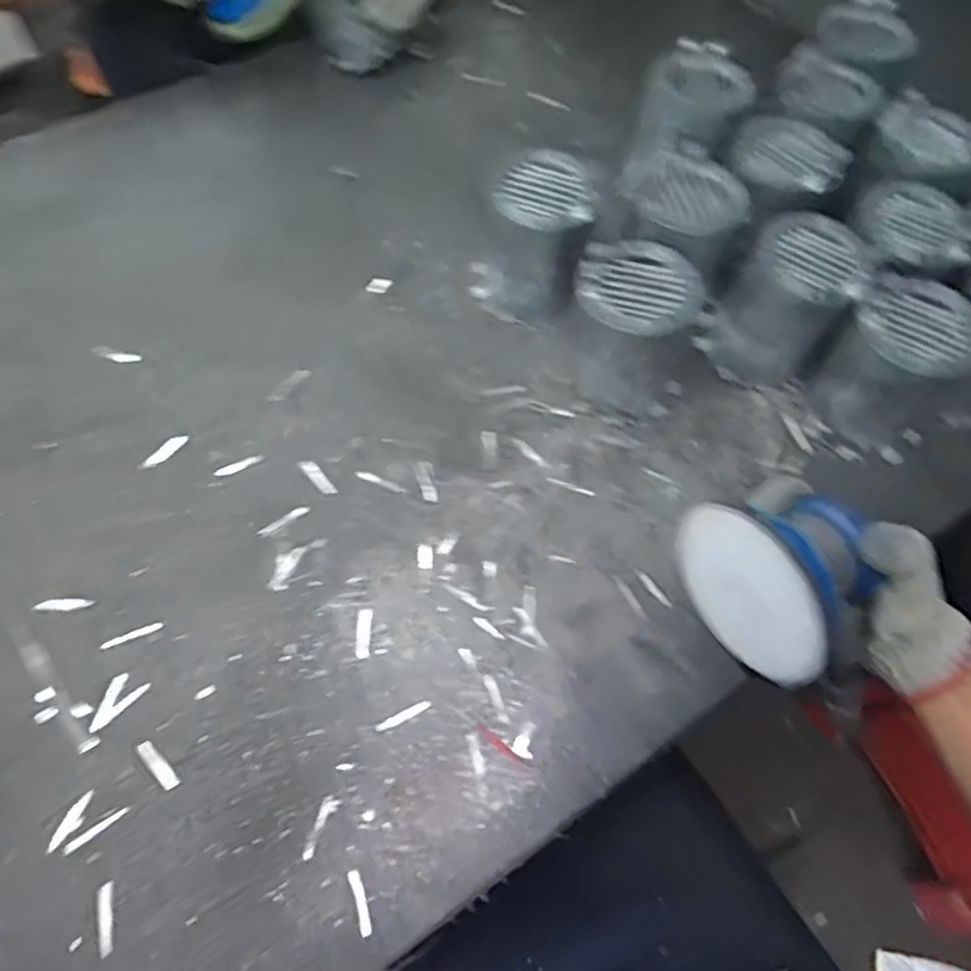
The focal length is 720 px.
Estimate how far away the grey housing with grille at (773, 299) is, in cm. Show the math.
Edges: (836, 220), (739, 384)
Real span ~ 15.5 cm
Apparent span = sqrt((836 - 739)**2 + (384 - 220)**2) = 191 px
Depth = focal length * real span / apparent span = 720 * 15.5 / 191 = 58.4 cm
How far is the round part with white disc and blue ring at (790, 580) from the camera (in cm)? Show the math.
Edges: (681, 580), (882, 580)
Real span ~ 12.3 cm
Apparent span = 882 - 681 = 201 px
Depth = focal length * real span / apparent span = 720 * 12.3 / 201 = 44.1 cm
